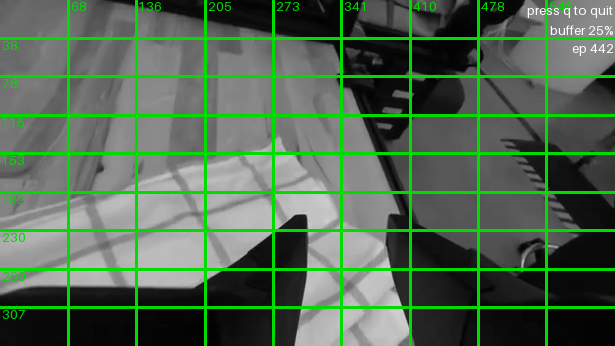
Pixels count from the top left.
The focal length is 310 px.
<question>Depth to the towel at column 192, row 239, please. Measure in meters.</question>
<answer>0.240 m.</answer>
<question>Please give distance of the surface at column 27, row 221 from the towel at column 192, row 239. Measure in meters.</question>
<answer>0.112 m.</answer>
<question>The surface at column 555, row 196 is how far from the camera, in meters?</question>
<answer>1.695 m.</answer>
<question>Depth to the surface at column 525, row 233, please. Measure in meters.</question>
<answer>1.434 m.</answer>
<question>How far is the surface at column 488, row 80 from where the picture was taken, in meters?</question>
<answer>2.485 m.</answer>
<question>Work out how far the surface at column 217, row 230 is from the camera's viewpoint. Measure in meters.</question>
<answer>0.252 m.</answer>
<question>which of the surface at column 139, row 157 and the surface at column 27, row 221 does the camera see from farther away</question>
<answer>The surface at column 139, row 157.</answer>
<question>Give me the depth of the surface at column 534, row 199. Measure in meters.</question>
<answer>1.630 m.</answer>
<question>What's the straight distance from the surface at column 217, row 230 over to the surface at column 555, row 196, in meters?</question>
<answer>2.032 m.</answer>
